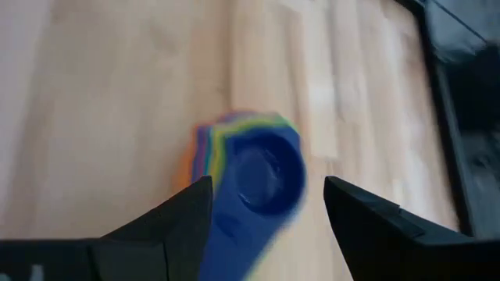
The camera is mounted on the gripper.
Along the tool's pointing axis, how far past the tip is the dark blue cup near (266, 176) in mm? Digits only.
38

